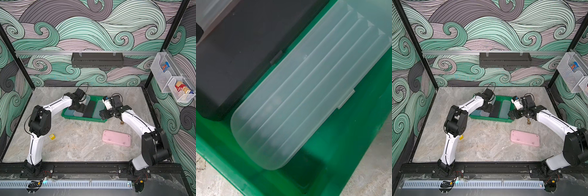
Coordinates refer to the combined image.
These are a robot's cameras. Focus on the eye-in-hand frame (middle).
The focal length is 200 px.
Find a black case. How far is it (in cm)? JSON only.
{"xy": [253, 44], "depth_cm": 22.1}
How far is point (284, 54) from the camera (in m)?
0.236
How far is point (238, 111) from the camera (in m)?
0.215
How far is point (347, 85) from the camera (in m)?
0.210
